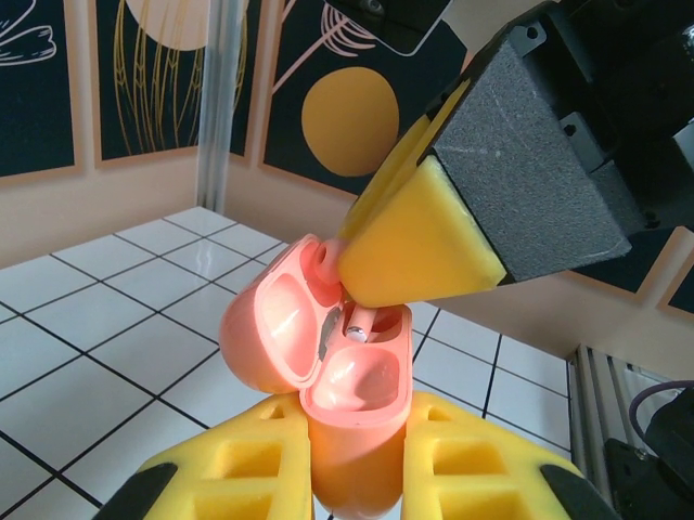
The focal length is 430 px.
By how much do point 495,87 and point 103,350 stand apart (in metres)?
0.481

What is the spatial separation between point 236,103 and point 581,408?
0.740 m

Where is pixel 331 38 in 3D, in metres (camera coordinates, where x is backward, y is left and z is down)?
(-0.685, 0.022, -0.360)

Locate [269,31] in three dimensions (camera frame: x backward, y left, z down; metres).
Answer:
(-0.719, 0.127, -0.390)

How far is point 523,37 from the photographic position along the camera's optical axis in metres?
0.103

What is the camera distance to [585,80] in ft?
0.354

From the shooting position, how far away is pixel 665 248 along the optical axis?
0.597 meters

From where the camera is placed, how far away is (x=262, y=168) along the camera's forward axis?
2.679ft

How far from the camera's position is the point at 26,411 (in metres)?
0.373

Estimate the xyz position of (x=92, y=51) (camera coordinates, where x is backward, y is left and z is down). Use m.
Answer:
(-0.558, 0.331, -0.277)

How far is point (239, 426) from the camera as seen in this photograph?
7.3 centimetres

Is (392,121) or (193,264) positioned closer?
(193,264)

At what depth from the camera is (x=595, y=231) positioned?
102 mm

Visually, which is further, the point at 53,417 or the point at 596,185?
the point at 53,417

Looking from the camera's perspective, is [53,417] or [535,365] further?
[535,365]

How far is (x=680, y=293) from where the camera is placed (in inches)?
23.94

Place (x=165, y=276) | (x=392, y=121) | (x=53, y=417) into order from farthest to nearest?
(x=392, y=121), (x=165, y=276), (x=53, y=417)

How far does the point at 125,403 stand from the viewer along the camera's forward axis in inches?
15.81

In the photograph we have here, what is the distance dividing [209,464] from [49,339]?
48.8cm

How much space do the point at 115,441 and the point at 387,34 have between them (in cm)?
38.3

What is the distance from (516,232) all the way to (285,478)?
72mm

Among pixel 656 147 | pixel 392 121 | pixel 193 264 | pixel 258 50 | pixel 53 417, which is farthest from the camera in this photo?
pixel 258 50

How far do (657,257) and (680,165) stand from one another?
0.623 m
